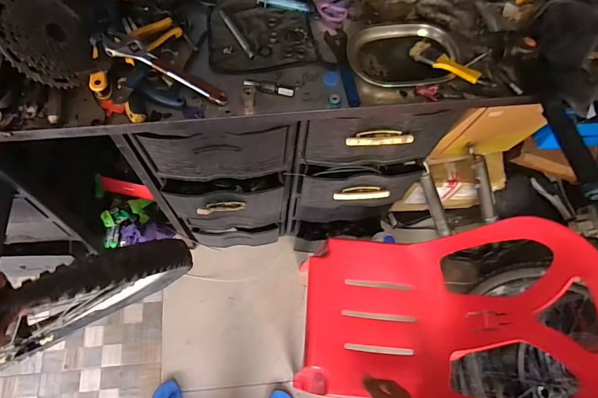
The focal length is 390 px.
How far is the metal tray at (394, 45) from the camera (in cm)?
76.1
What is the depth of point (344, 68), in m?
0.75
